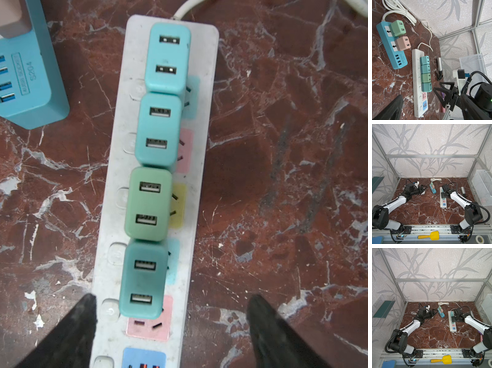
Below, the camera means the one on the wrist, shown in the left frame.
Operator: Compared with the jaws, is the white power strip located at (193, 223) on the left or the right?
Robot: It's right for the white power strip located at (193, 223).
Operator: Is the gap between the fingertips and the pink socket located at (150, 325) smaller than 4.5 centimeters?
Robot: no
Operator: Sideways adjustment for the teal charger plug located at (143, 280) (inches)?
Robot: That's 0.5 inches left.
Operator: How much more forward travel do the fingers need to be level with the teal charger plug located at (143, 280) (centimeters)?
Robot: The teal charger plug located at (143, 280): 2.3 centimeters.
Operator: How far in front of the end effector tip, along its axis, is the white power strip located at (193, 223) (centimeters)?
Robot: The white power strip located at (193, 223) is 7.5 centimeters ahead.
